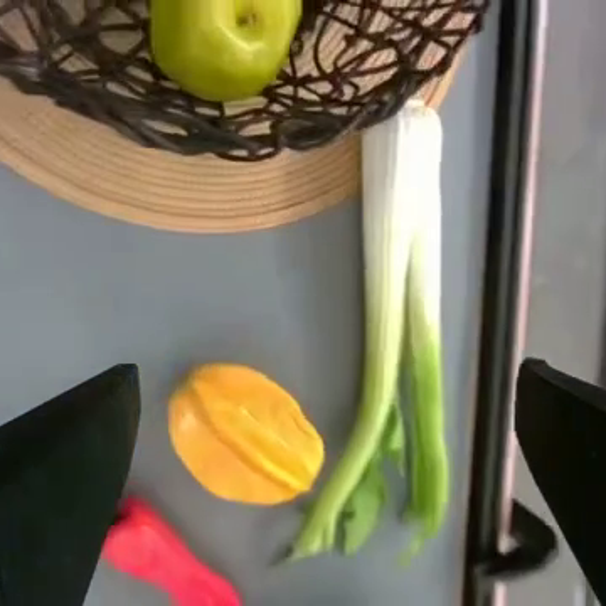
> the depth at the lemon? [centimeters] Roughly is fine. Spell it out.
Thirty-one centimetres
> Tell me how wide the lemon is. [centimeters] Roughly is fine. Spell it out.
Ten centimetres
> Let me know the depth of the leek. [centimeters] Roughly is fine. Spell it out.
Thirty-six centimetres
